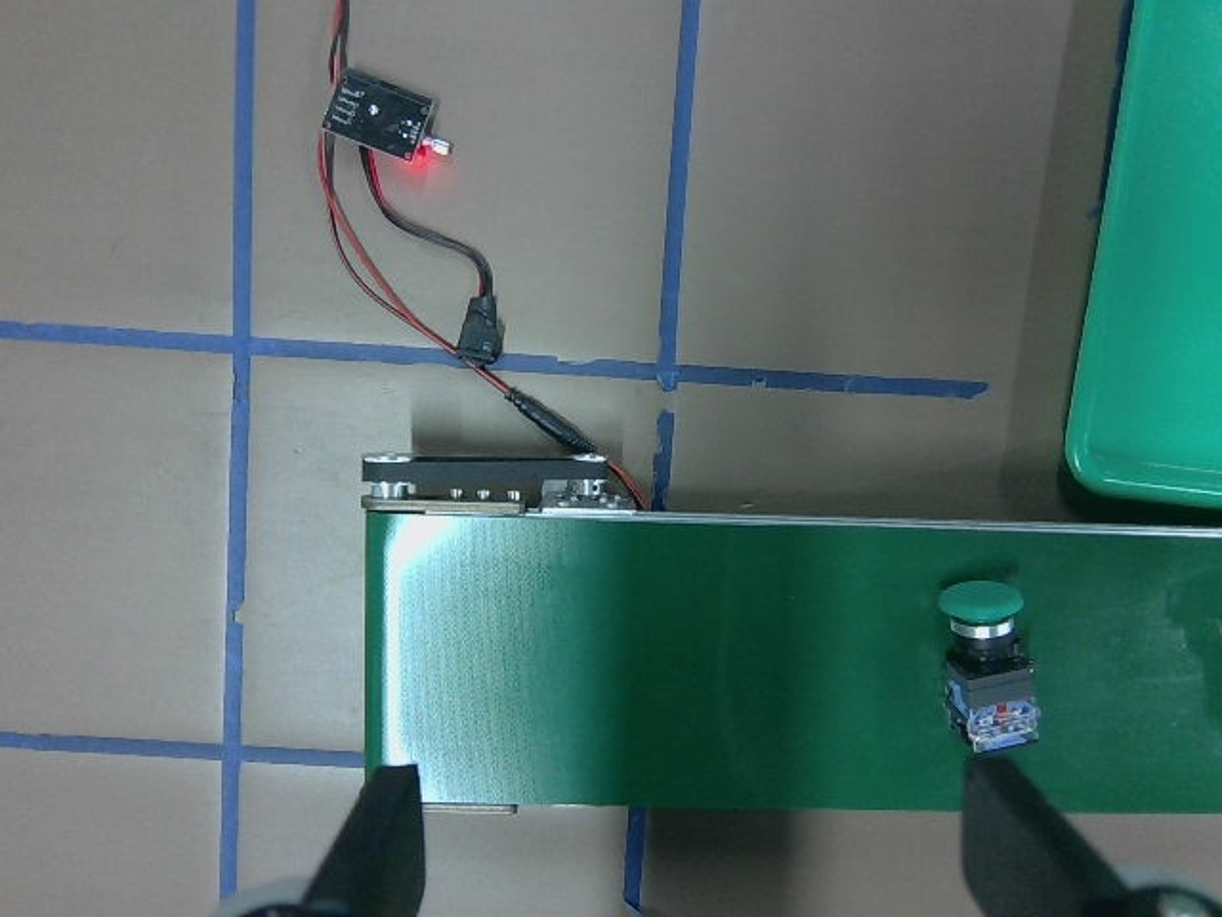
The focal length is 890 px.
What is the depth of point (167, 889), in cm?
53.0
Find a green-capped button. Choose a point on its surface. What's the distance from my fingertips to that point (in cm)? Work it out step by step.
Where the fingertips would meet: pixel (684, 779), depth: about 16.0 cm
Green-capped button: pixel (978, 600), depth: about 43.4 cm
Forward = object depth - fingertip depth = 43.4 - 16.0 = 27.4 cm
Right of the fingertips: about 16.5 cm
Down from the fingertips: about 1.0 cm
Total distance = sqrt(forward^2 + right^2 + down^2) = sqrt(27.4^2 + 16.5^2 + 1.0^2) = 32.0 cm
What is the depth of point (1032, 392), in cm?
51.1
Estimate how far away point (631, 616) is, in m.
0.442
